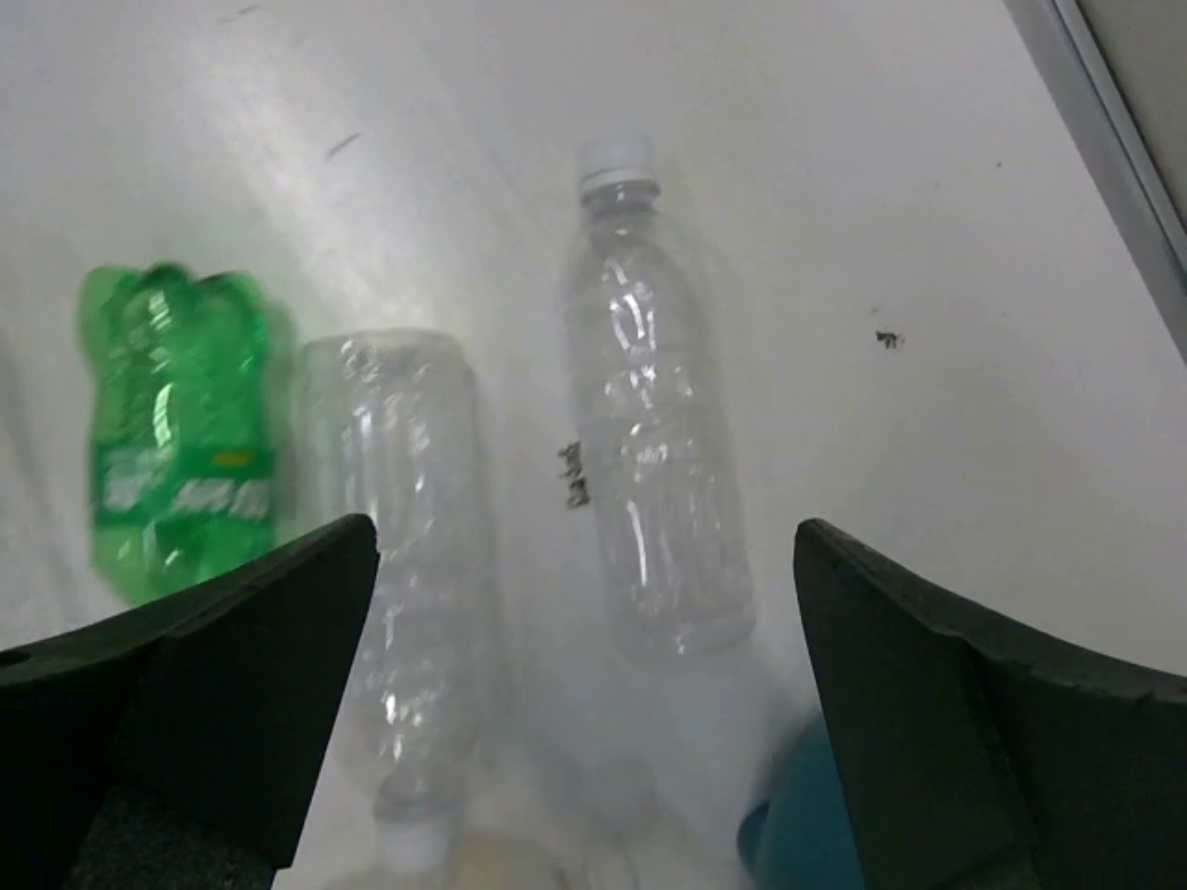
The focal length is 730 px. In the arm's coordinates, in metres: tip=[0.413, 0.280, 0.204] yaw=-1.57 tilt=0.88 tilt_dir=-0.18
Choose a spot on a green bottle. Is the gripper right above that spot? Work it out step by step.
Green bottle: at (182, 458)
Where the gripper would land: (515, 479)
Offset right in the picture ≈ -0.118 m
Offset up in the picture ≈ 0.011 m
Picture right, in the arm's axes = (cos(yaw), sin(yaw)) = (cos(-1.57), sin(-1.57)) = (0.001, -1.000)
Picture up, in the arm's axes = (-sin(yaw), cos(yaw)) = (1.000, 0.001)
Move = offset right * picture right + offset up * picture up = -0.118 * (0.001, -1.000) + 0.011 * (1.000, 0.001) = (0.011, 0.118) m
Target = tip + move = (0.413, 0.280) + (0.011, 0.118) = (0.424, 0.398) m
Distance to move = sqrt(0.011^2 + 0.118^2) = 0.119 m
Lined up (within 0.02 m)? 0.119 >= 0.02, so no
